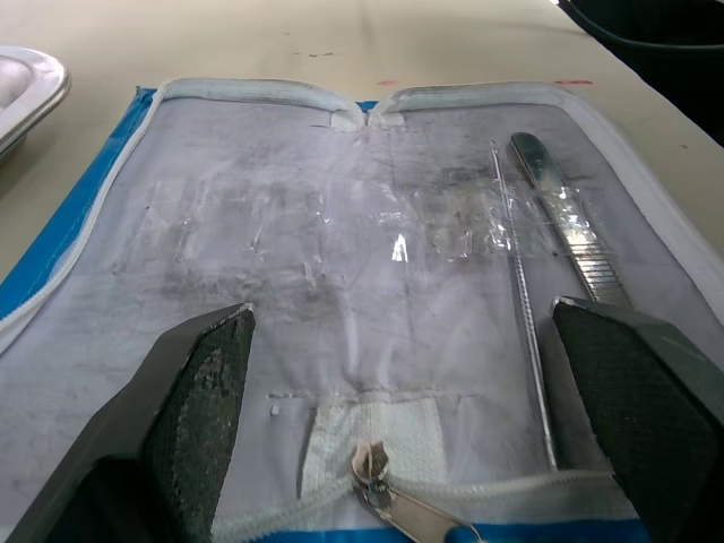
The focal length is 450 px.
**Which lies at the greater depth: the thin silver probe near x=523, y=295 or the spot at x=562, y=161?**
The spot at x=562, y=161.

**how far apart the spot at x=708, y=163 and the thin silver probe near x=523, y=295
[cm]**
11.0 cm.

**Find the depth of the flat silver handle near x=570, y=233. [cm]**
12.2 cm.

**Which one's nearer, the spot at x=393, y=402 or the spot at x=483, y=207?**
The spot at x=393, y=402.

